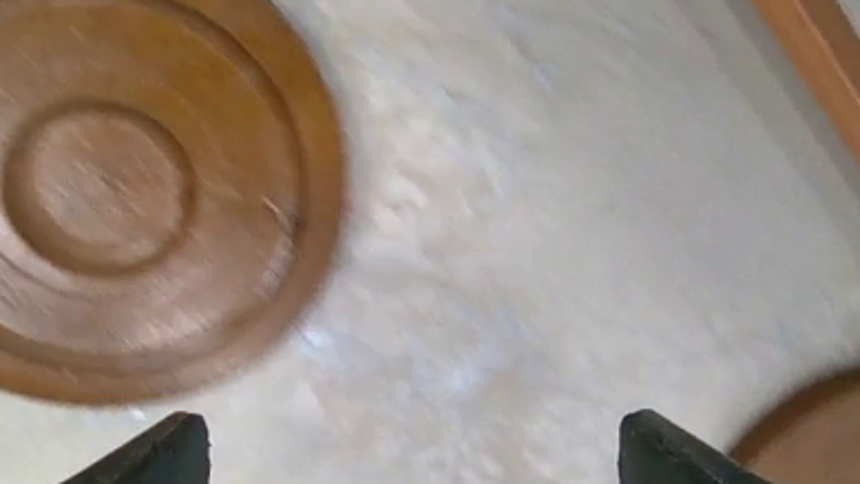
The horizontal offset in the image from the tool tip to the ringed coaster at pixel (78, 166) is 7.3cm left.
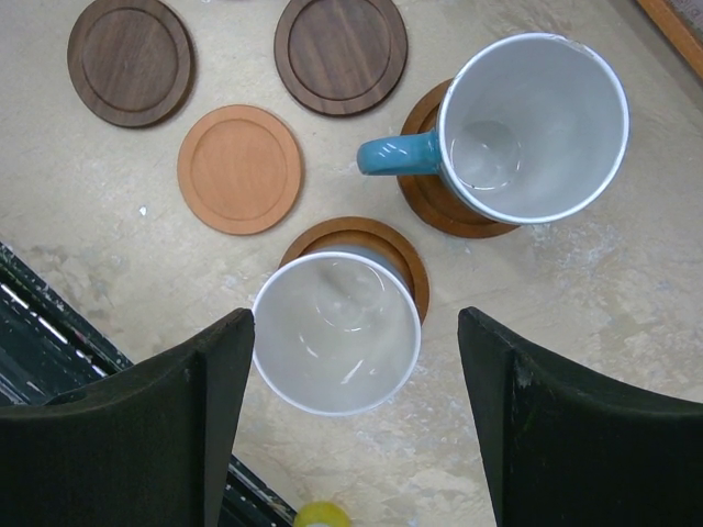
The horizontal offset in the image from the tool tip to the brown coaster at pixel (341, 49) is 1.1cm left.
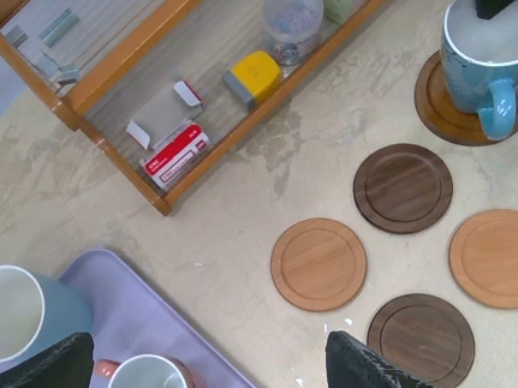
The horizontal offset in the image from the tool tip to the flowered blue mug at pixel (475, 79) is 19.7cm right.
